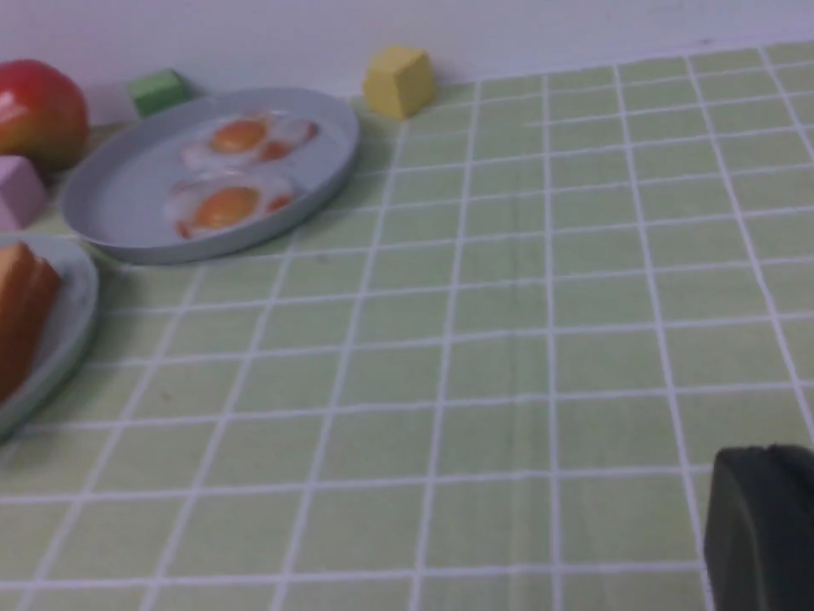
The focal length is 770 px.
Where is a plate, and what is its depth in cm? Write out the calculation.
Position in the image: (120, 185)
Opposite edges: (68, 224), (358, 128)
Apparent size = sqrt((358 - 68)^2 + (224 - 128)^2) = 305 px
True size ≈ 18.4 cm
Distance from the camera = focal length * true size / apparent size = 770 * 18.4 / 305 = 46.5 cm
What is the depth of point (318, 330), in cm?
37.3
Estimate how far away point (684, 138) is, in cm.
45.4
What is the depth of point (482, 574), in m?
0.262
